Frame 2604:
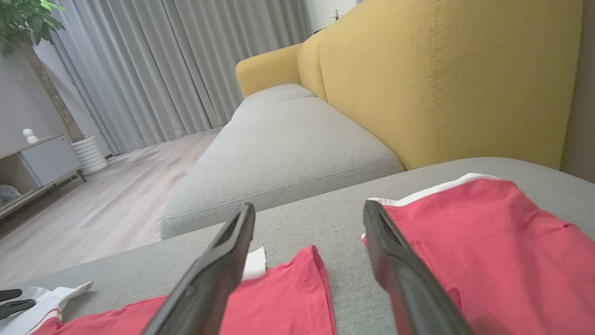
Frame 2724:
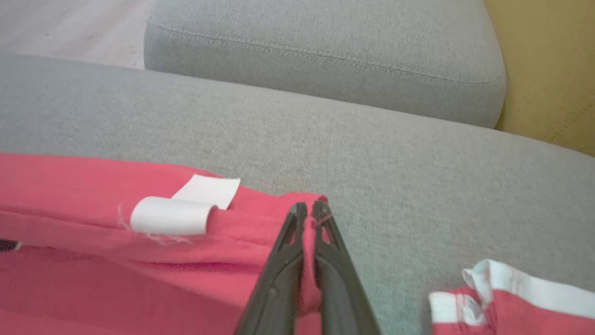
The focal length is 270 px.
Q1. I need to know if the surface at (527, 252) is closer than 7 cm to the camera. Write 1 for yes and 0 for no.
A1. 0

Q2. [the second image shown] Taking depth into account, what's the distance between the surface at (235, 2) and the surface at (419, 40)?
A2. 25.9 cm.

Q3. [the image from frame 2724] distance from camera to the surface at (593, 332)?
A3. 10.4 cm.

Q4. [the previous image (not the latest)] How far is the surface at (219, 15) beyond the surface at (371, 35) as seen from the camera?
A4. 256.3 cm.

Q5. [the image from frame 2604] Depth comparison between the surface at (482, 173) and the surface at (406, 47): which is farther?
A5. The surface at (406, 47).

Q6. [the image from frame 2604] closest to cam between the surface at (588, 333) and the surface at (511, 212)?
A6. The surface at (588, 333).

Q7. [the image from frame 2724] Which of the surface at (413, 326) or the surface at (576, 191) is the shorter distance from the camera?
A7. The surface at (413, 326).

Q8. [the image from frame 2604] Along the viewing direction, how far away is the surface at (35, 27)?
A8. 239.9 cm.

